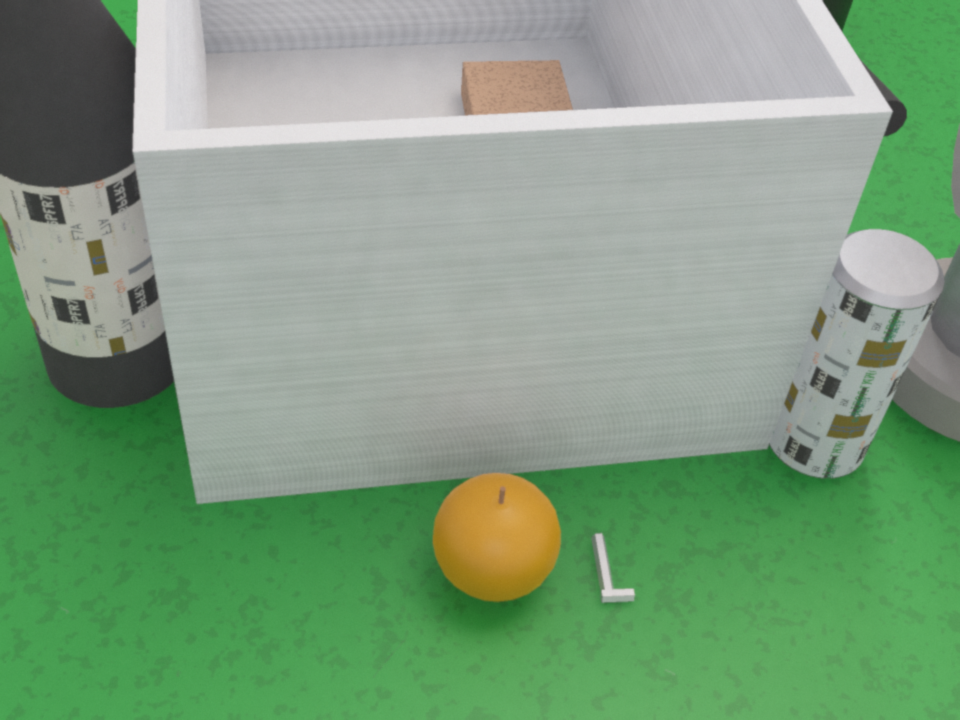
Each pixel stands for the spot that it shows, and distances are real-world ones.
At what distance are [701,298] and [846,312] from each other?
0.07 m

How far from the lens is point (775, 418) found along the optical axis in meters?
0.65

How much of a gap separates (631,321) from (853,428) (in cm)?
13.6

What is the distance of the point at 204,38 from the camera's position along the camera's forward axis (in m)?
0.86

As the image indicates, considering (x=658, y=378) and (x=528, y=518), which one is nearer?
(x=528, y=518)

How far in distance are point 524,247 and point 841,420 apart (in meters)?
0.20

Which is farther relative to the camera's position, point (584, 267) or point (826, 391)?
point (826, 391)

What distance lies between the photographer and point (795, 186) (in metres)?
0.53

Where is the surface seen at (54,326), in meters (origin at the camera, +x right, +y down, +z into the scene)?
(-0.211, -0.017, 0.615)

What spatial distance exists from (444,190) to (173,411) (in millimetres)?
240

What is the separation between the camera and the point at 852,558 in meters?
0.62

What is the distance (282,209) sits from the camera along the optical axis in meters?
0.49

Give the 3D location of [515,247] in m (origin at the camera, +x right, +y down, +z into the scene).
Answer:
(0.015, -0.048, 0.525)

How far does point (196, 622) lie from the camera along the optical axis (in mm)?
574

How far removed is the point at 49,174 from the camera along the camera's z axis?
0.54 m

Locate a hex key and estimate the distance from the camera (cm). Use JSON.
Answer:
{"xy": [606, 574], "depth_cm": 59.8}

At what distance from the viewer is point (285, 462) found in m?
0.61

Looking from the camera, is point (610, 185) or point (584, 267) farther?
point (584, 267)
